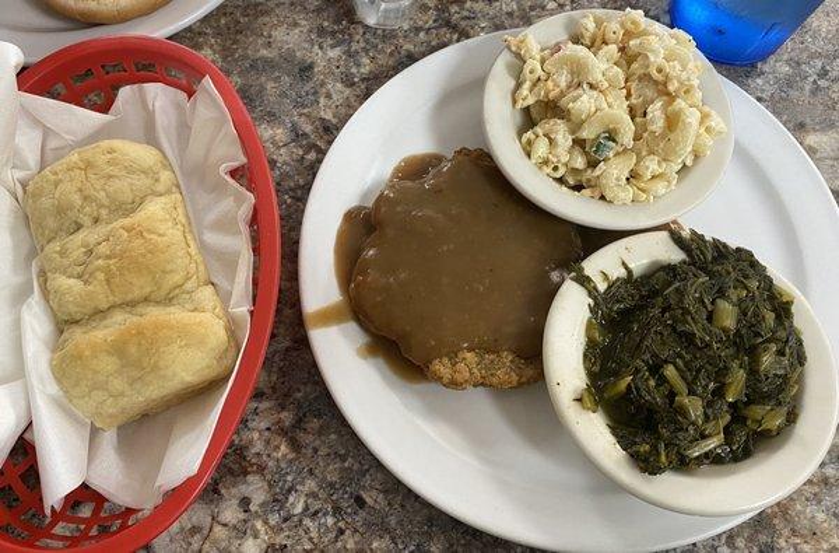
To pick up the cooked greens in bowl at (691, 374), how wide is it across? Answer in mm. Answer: 135 mm
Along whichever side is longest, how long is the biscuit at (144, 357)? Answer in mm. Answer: 76 mm
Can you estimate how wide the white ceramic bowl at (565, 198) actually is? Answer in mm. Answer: 116 mm
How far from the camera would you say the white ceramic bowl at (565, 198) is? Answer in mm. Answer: 547 mm
